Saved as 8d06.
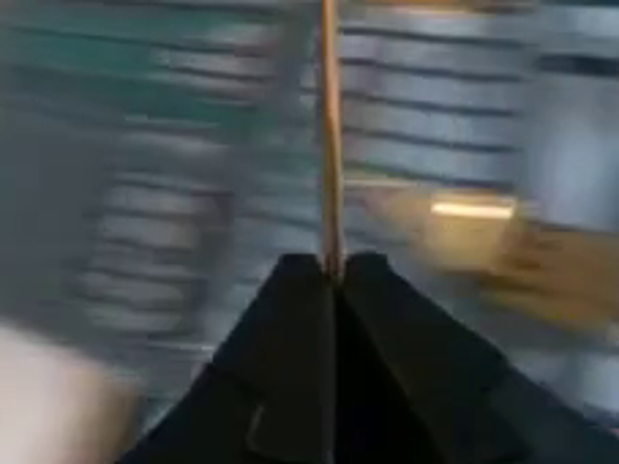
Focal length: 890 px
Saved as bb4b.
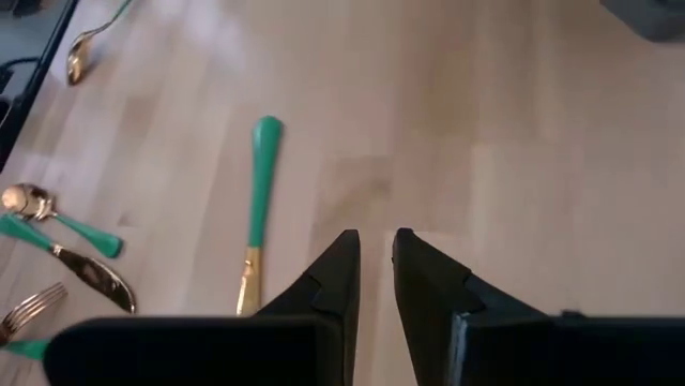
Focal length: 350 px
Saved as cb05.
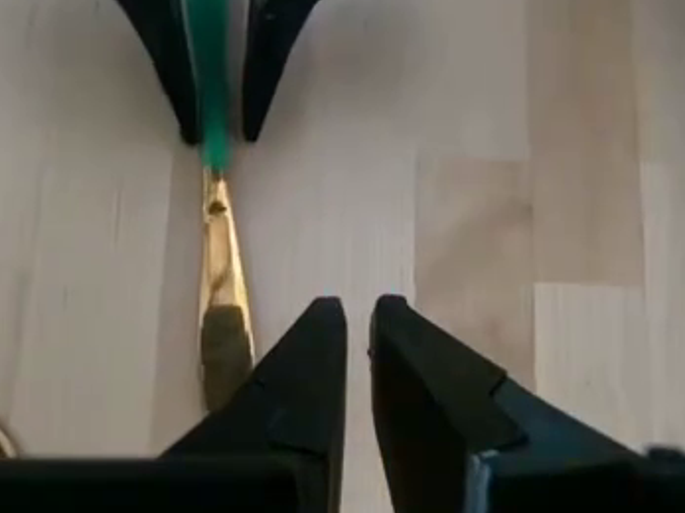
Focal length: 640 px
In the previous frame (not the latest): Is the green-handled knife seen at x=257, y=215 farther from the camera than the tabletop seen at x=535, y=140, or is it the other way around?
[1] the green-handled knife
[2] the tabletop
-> 1
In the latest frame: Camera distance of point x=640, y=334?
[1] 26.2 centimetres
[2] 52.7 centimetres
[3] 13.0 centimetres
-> 1
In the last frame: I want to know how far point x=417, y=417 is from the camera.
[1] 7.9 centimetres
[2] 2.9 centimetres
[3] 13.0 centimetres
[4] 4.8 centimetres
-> 1
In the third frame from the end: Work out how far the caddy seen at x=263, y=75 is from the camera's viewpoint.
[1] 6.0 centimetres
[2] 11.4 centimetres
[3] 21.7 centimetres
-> 3
